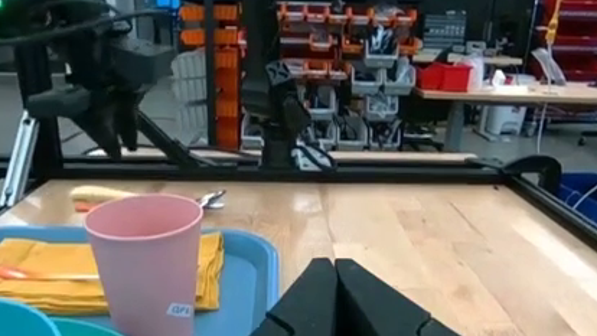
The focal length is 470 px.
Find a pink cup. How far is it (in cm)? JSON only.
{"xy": [136, 260], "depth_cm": 29.2}
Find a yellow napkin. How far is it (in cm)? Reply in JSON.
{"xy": [62, 297], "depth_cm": 38.3}
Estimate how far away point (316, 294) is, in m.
0.082
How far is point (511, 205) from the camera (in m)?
0.626
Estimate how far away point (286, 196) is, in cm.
64.3
